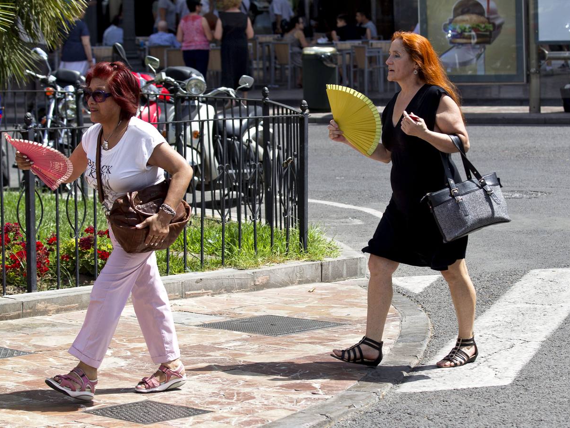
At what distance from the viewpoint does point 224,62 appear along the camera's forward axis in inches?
800

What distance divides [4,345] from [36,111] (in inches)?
262

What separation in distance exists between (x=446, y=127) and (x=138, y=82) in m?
1.56

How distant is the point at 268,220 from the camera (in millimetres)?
8315

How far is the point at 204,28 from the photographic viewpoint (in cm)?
2090

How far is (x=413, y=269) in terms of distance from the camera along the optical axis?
27.2 ft

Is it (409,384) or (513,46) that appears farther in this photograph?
(513,46)

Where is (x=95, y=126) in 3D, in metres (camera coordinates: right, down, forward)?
(-0.92, -0.43, 5.11)

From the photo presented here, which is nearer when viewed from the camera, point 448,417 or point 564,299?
point 448,417

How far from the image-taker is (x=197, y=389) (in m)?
5.12

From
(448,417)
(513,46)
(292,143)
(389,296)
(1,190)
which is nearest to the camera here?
(448,417)

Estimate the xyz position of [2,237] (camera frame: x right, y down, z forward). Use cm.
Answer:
(-184, 15, 682)

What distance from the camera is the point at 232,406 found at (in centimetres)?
484

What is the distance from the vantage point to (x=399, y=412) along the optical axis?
4798 millimetres

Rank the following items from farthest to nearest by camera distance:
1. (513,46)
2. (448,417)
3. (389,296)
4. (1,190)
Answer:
(513,46) > (1,190) > (389,296) > (448,417)

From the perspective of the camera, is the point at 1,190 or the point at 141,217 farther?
the point at 1,190

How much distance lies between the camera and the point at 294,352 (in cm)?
582

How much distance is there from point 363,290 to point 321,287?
0.31 m

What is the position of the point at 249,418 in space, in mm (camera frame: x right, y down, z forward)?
(-158, 909, 4667)

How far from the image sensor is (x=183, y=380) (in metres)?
5.12

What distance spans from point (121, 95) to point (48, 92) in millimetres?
6363

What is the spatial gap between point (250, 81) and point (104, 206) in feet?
20.3

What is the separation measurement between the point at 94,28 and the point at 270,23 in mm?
5776
